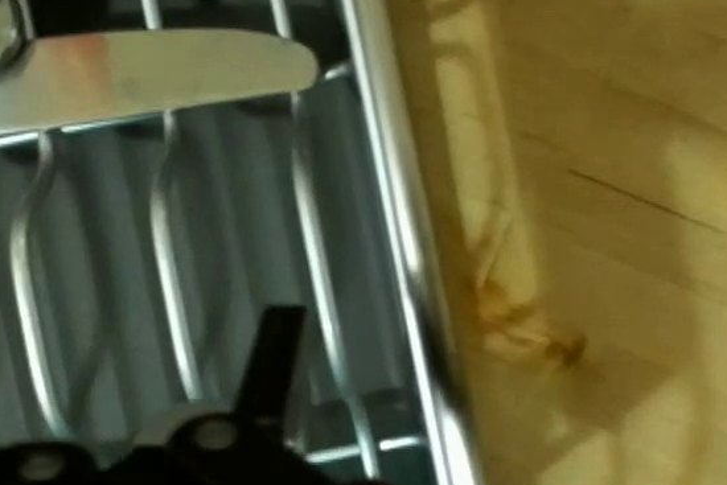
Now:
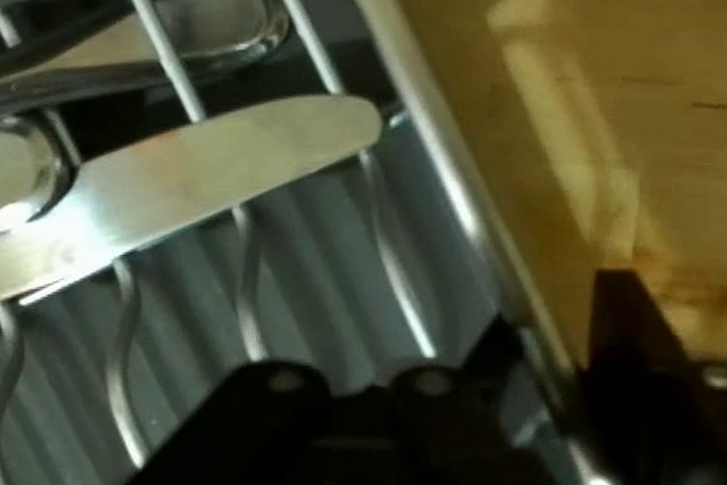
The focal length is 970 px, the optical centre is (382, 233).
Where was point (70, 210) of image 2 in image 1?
[10, 78]
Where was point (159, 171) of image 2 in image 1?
[104, 64]
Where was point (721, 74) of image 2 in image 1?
[599, 152]
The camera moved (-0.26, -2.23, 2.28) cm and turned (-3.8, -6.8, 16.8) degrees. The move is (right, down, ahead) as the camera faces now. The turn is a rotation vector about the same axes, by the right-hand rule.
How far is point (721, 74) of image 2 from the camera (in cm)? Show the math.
Same point in image 1: (599, 152)
Lens distortion: small
Without the rotation = (599, 152) rotated by (3.8, 6.8, -16.8) degrees = (681, 5)
Parallax in y = 5 - 74 = -69 px
Pixels from centre = 5 - 233 = -228 px
Depth = (focal length * move down - pixels from centre * move ahead) / parallax = (970 * (-2.23) - (-228) * 2.28) / (-69) = (-2163.1 - (-519.84)) / (-69) = -1643.26 / (-69) = 23.8 cm
